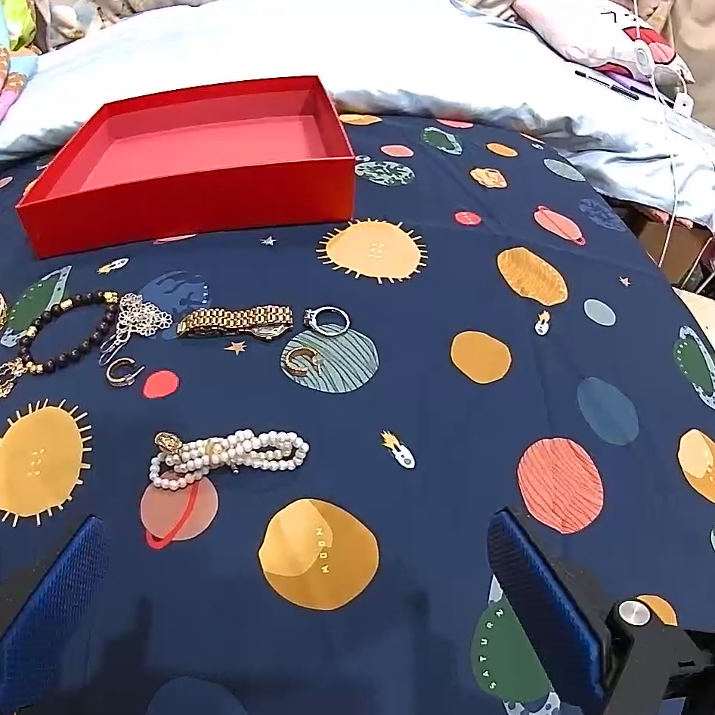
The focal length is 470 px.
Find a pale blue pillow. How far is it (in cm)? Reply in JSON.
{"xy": [335, 45], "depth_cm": 59.0}
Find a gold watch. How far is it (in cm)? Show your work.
Position in the image: (235, 321)
Opposite edges: (178, 323), (292, 323)
Apparent size = 292 − 178 = 114 px
Physical size ≈ 6.5 cm
Depth = focal length × physical size / apparent size = 470 × 6.5 / 114 = 26.8 cm
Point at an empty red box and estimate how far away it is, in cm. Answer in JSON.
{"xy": [199, 159], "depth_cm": 39.5}
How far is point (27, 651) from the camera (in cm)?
6.6
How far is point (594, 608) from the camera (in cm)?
6.8
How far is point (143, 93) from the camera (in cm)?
46.3
